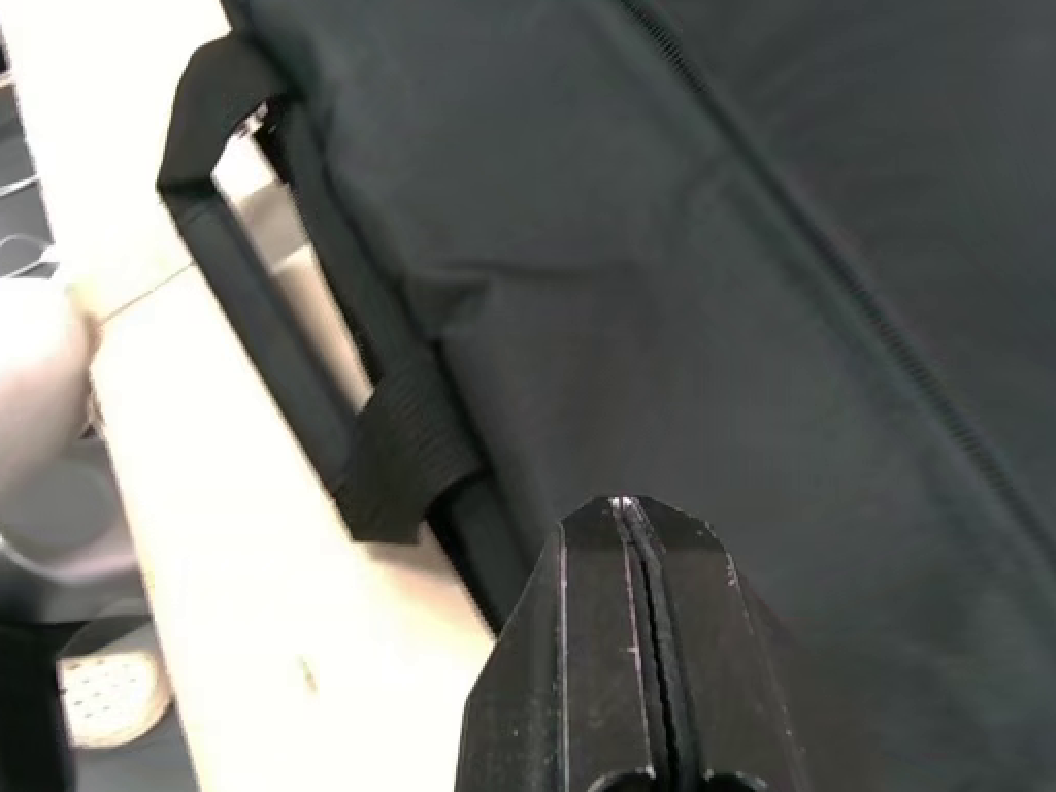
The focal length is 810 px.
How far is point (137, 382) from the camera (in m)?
0.257
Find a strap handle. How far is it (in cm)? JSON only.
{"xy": [388, 460], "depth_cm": 20.1}
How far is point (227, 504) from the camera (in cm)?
23.4
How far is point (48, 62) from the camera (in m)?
0.296
